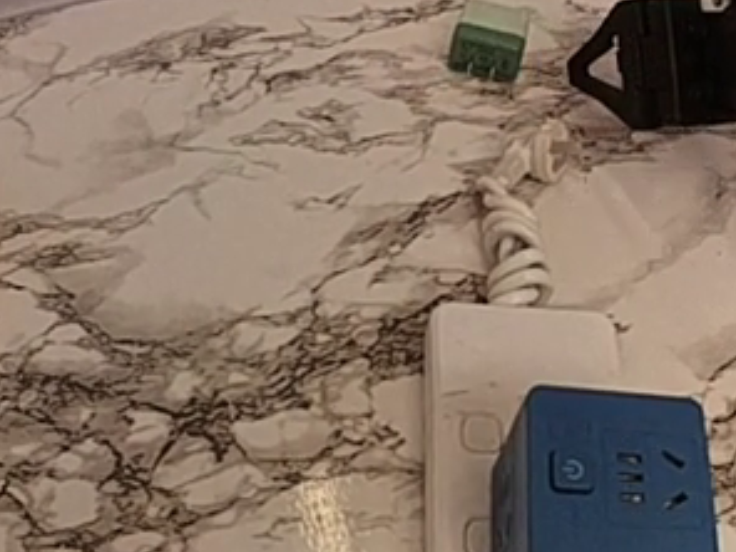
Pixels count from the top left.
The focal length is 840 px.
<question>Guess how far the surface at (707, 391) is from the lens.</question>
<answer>35.9 centimeters</answer>
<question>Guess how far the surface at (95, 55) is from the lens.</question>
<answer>47.6 centimeters</answer>
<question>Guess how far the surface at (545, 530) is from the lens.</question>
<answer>22.4 centimeters</answer>
